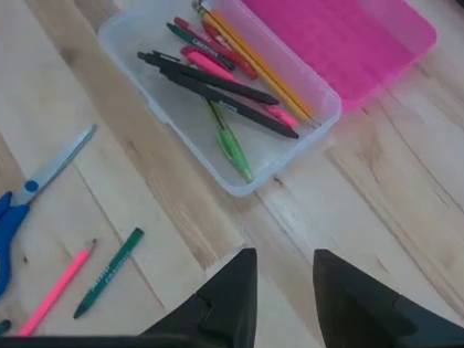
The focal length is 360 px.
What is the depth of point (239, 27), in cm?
36.6
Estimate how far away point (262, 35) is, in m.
0.345
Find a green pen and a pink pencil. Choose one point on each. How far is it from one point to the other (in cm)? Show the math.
Green pen: pixel (119, 259), depth ≈ 30.9 cm
Pink pencil: pixel (48, 303), depth ≈ 29.5 cm
Difference across the image ≈ 6.5 cm
Depth difference = 30.9 - 29.5 = 1.4 cm
Straight-line distance = sqrt(difference across the image^2 + depth difference^2) = sqrt(6.5^2 + 1.4^2) = 6.6 cm
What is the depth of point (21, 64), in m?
0.363
